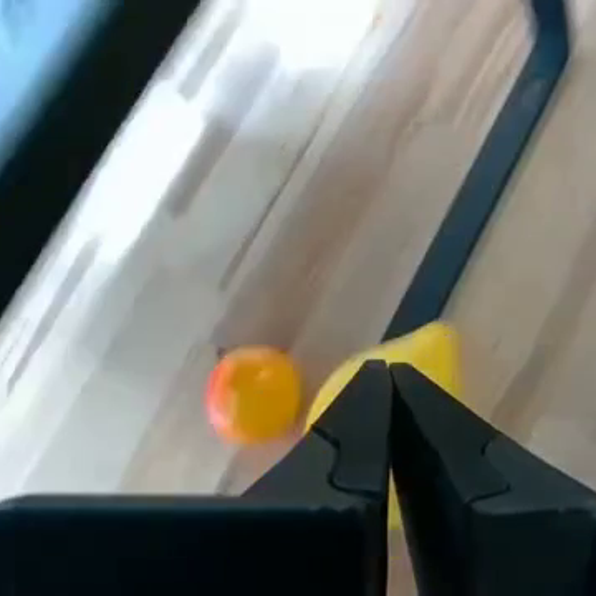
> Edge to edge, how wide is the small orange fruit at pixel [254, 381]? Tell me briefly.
Looks like 3.0 centimetres.
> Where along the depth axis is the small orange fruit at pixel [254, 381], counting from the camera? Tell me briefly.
It's about 17.6 centimetres away.
